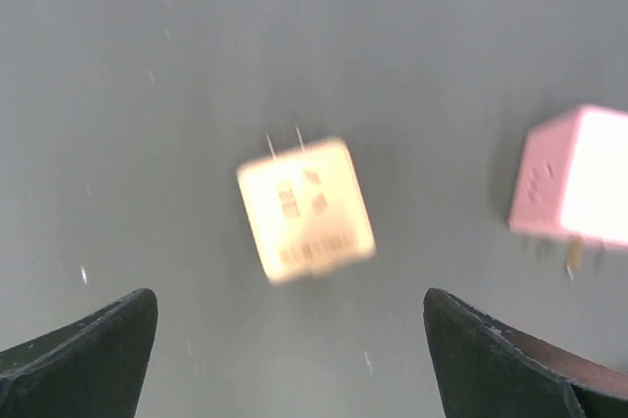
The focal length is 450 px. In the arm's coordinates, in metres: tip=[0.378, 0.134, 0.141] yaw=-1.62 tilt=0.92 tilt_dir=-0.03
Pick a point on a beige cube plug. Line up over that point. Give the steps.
Beige cube plug: pixel (302, 194)
Going straight down, the gripper lands at: (297, 279)
Offset right in the picture ~ 0.003 m
Offset up in the picture ~ 0.044 m
Picture right, in the arm's axes = (cos(yaw), sin(yaw)) = (cos(-1.62), sin(-1.62)) = (-0.049, -0.999)
Picture up, in the arm's axes = (-sin(yaw), cos(yaw)) = (0.999, -0.049)
Move = offset right * picture right + offset up * picture up = 0.003 * (-0.049, -0.999) + 0.044 * (0.999, -0.049) = (0.044, -0.005) m
Goal = tip + move = (0.378, 0.134) + (0.044, -0.005) = (0.422, 0.129) m
Distance to move = sqrt(0.044**2 + (-0.005)**2) = 0.044 m
Lined up to begin with (within 0.02 m)? 0.044 >= 0.02, so no
